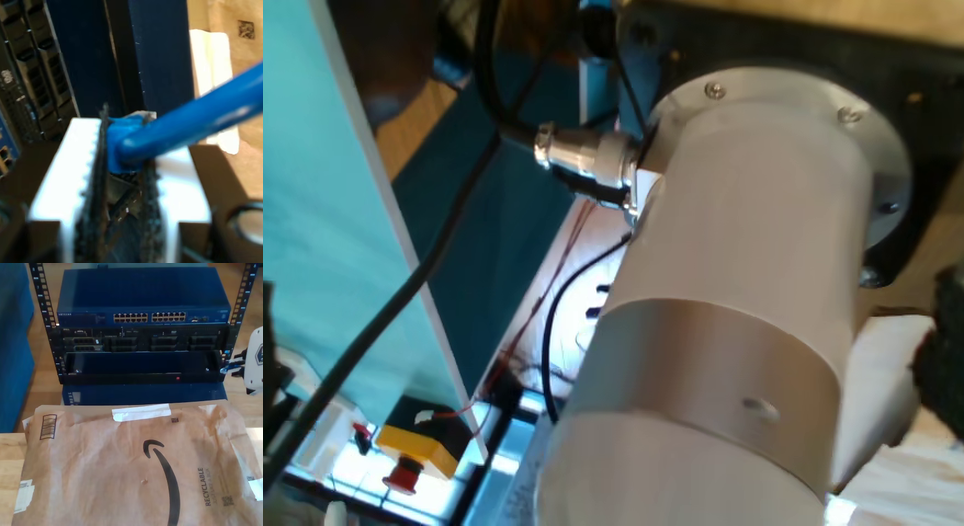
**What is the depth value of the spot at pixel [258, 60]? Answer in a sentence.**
The camera is separated from the spot at pixel [258, 60] by 34.8 cm.

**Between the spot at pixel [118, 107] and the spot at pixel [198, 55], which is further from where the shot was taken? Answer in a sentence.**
Checking the spot at pixel [198, 55] against the spot at pixel [118, 107], the farther from the camera turns out to be the spot at pixel [118, 107].

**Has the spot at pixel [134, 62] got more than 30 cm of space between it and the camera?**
Yes.

